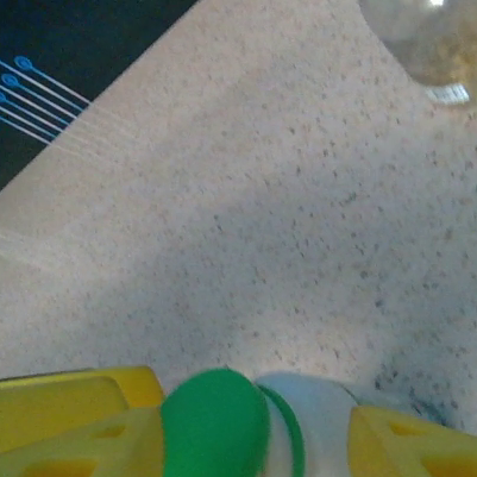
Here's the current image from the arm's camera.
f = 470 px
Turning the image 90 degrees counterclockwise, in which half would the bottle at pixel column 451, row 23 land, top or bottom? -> top
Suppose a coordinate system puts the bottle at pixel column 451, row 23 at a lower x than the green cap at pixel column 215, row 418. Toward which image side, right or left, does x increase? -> left
